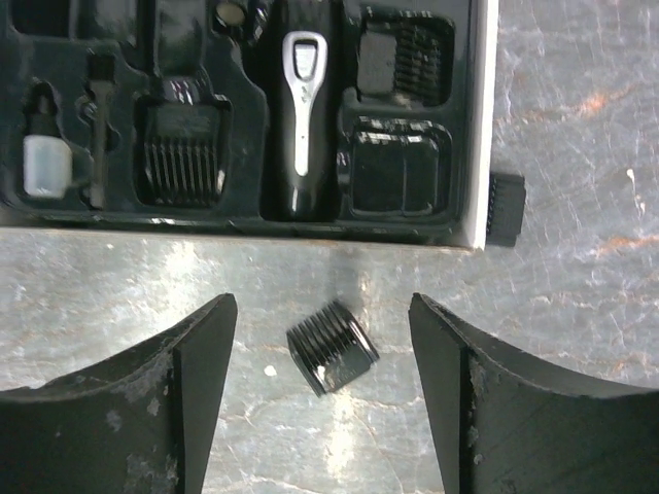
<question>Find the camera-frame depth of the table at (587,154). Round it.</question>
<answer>28cm</answer>
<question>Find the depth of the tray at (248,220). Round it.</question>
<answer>22cm</answer>
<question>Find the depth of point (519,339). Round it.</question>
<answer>28cm</answer>
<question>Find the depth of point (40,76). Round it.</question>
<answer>21cm</answer>
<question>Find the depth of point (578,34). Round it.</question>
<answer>28cm</answer>
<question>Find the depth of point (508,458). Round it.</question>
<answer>7cm</answer>
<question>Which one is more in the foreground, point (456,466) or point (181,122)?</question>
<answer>point (456,466)</answer>
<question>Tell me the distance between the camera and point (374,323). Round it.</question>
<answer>28cm</answer>
